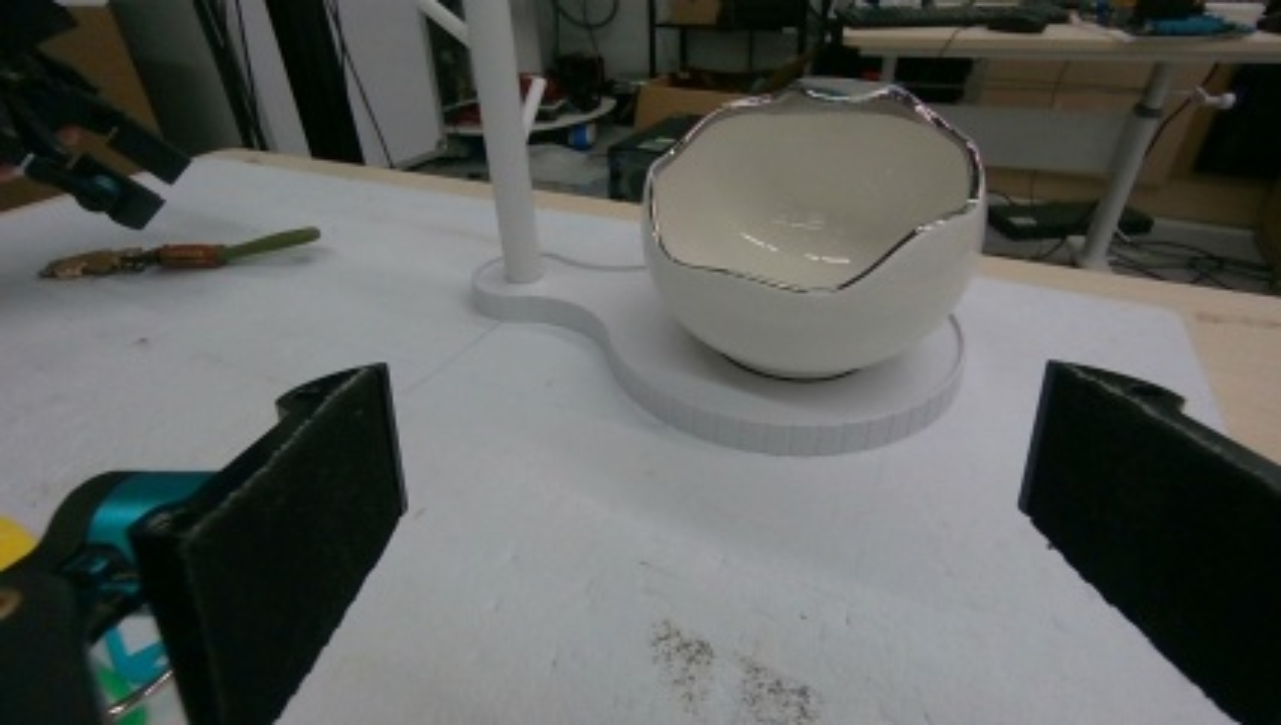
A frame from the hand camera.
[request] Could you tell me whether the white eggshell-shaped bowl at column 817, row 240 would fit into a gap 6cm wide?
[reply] No.
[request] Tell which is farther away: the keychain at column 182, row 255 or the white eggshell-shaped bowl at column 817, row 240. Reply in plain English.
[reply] Of the keychain at column 182, row 255 and the white eggshell-shaped bowl at column 817, row 240, the more distant from the viewpoint is the keychain.
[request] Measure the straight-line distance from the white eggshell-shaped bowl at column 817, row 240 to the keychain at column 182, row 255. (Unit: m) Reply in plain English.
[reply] Taking depth into account, the white eggshell-shaped bowl at column 817, row 240 and the keychain at column 182, row 255 are 0.387m apart.
